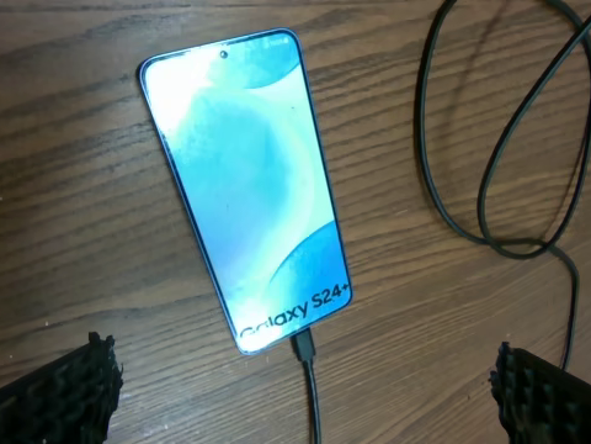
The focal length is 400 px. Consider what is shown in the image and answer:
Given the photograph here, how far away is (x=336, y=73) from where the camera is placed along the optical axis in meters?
0.212

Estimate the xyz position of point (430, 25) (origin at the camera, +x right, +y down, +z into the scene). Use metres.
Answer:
(0.079, -0.115, 0.229)

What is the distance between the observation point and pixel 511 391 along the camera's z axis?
88mm

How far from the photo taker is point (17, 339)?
0.592 ft

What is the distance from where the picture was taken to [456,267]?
29.2cm

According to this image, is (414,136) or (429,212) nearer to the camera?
(414,136)

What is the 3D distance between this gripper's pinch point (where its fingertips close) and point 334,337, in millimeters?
170

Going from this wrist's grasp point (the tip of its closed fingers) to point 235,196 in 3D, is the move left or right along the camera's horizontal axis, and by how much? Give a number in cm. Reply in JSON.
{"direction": "left", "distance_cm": 3.2}

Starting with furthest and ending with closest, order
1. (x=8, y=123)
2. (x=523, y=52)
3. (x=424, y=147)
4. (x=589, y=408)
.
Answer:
(x=523, y=52)
(x=424, y=147)
(x=8, y=123)
(x=589, y=408)

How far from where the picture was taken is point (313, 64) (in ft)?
0.676

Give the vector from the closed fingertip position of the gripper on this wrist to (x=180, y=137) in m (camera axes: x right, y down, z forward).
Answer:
(-0.054, -0.071, 0.084)

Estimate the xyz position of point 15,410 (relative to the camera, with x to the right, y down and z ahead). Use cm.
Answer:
(-4.6, 3.1, 6.6)

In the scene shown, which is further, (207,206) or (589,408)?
(207,206)

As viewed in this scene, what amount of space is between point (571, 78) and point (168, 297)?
0.326 m

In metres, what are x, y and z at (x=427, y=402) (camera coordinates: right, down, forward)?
(0.108, 0.146, 0.319)

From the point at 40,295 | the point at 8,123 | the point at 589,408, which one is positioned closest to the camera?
the point at 589,408

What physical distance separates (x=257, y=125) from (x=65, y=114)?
8.1 centimetres

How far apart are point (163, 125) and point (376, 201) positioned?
0.429 feet

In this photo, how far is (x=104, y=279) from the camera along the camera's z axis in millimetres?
189

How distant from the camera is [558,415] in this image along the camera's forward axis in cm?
7.2

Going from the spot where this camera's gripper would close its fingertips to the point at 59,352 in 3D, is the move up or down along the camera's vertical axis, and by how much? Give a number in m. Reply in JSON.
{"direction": "down", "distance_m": 0.027}

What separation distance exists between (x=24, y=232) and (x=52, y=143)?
3.9 centimetres

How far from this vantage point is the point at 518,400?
85mm

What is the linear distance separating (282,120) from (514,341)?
0.299 meters

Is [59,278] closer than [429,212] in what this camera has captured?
Yes

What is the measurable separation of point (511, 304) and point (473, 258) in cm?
7.5

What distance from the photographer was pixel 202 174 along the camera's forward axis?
18.8 centimetres
